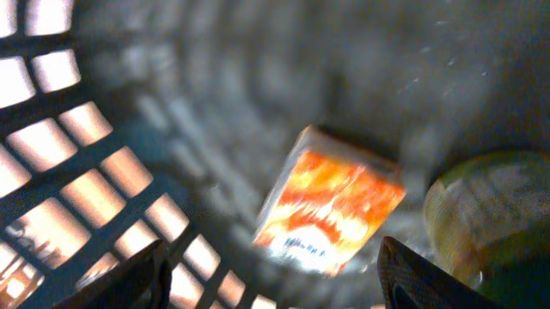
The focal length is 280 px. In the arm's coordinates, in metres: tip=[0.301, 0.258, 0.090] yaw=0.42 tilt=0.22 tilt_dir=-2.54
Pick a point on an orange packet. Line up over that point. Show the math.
Orange packet: pixel (335, 196)
Spot straight below the gripper: (294, 183)
Gap right in the picture ≈ 0.020 m
Gap up in the picture ≈ -0.006 m
Picture right, in the arm's axes = (cos(yaw), sin(yaw)) = (cos(0.42), sin(0.42)) = (0.913, 0.408)
Picture up, in the arm's axes = (-sin(yaw), cos(yaw)) = (-0.408, 0.913)
Move = gap right · picture right + gap up · picture up = 0.020 · (0.913, 0.408) + (-0.006) · (-0.408, 0.913) = (0.021, 0.003) m
Target = tip + move = (0.301, 0.258) + (0.021, 0.003) = (0.322, 0.261) m
Distance to move = √(0.021² + 0.003²) = 0.021 m
Lined up before the move (within 0.02 m)? 0.021 ≥ 0.02, so no
